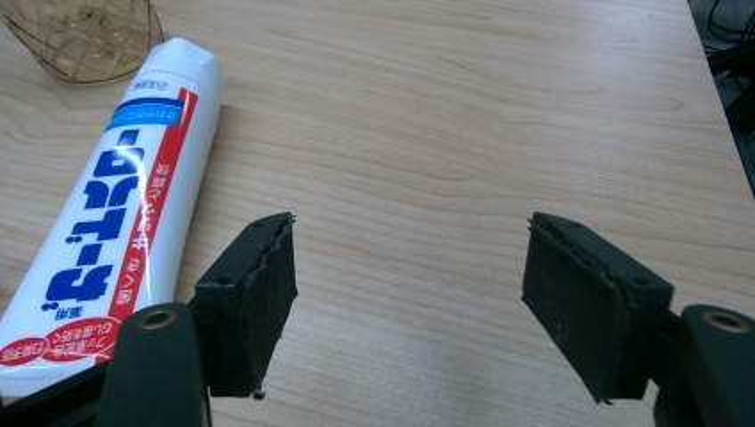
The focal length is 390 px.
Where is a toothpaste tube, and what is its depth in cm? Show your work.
Location: (104, 271)
Edge pixels: (66, 202), (179, 264)
Span in the image = √((179 - 66)² + (264 - 202)²) = 129 px
Physical span ≈ 4.8 cm
Depth = focal length × physical span / span in the image = 390 × 4.8 / 129 = 14.5 cm
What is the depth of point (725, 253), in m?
0.161
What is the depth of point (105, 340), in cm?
12.4
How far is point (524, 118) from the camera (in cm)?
20.9
